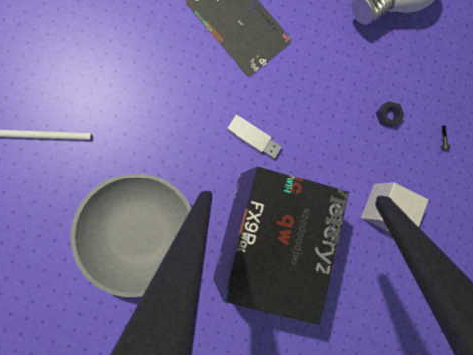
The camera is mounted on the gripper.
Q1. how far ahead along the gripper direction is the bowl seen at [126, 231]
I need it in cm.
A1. Looks like 7.6cm.

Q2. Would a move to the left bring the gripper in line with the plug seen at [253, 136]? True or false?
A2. true

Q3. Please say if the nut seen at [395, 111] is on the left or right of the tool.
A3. For the nut seen at [395, 111], it's right.

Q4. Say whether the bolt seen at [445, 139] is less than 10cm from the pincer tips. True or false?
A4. false

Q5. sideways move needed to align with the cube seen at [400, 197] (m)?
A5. It's 0.101m right.

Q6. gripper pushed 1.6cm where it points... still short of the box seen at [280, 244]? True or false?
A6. true

